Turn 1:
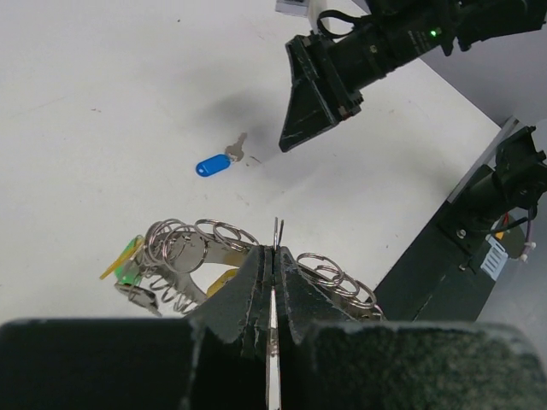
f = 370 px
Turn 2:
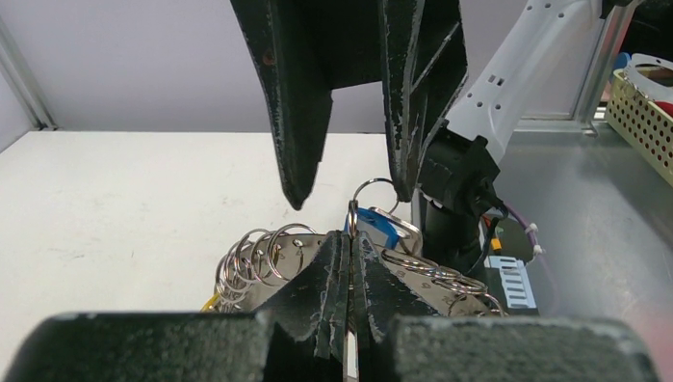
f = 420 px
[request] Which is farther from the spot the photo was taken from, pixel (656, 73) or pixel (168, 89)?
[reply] pixel (168, 89)
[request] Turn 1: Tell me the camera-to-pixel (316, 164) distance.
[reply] about 544 millimetres
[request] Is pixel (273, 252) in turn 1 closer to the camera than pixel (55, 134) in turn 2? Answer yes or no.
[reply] yes
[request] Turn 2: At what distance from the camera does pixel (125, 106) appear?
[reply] about 789 millimetres
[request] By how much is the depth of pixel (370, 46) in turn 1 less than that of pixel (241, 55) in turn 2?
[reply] 334 millimetres
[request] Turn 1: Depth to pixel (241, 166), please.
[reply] about 511 millimetres
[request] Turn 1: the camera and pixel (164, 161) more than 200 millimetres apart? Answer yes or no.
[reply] yes
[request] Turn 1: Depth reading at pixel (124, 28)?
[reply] about 570 millimetres
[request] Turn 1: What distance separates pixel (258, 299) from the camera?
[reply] about 91 millimetres
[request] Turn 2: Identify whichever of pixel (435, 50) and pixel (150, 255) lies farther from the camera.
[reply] pixel (150, 255)
